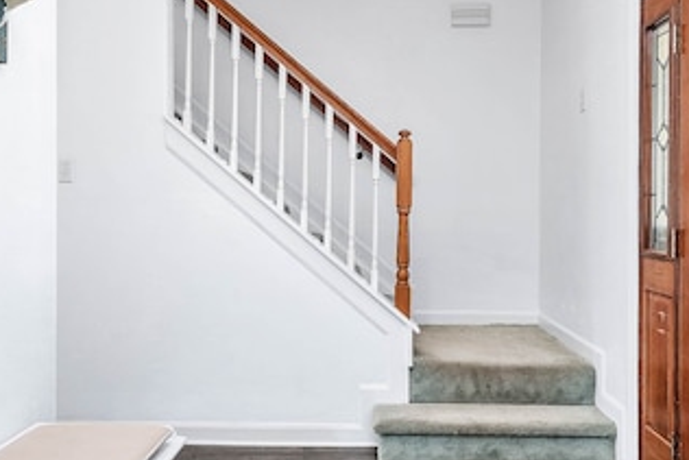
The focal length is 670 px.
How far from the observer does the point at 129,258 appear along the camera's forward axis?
11.5 ft

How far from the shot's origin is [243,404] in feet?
11.4

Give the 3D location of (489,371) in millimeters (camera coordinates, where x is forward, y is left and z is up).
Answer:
(3428, -741, -720)

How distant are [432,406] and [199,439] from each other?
1.20 m

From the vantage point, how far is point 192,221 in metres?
3.49

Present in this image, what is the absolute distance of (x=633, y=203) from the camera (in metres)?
2.90

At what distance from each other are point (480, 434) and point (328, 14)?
9.34 feet

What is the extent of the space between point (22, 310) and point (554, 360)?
101 inches

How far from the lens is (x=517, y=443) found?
3.15 meters

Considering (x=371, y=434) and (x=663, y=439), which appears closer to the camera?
(x=663, y=439)

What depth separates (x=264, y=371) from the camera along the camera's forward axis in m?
3.49

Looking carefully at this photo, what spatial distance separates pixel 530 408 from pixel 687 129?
1588 millimetres

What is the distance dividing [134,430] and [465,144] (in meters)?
3.18

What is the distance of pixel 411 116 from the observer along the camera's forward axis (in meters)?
4.54

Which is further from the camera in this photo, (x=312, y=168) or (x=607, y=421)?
(x=312, y=168)

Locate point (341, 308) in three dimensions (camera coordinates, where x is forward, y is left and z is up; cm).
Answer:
(347, 1, -40)

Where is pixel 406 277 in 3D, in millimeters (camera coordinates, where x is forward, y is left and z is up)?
(3492, -325, -247)

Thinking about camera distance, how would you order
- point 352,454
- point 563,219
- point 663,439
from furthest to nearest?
point 563,219 → point 352,454 → point 663,439

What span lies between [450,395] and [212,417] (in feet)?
4.02

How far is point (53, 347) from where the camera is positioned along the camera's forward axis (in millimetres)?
2103

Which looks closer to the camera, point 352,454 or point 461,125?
point 352,454

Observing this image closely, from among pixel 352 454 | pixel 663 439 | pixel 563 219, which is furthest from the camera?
pixel 563 219

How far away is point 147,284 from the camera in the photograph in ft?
11.5
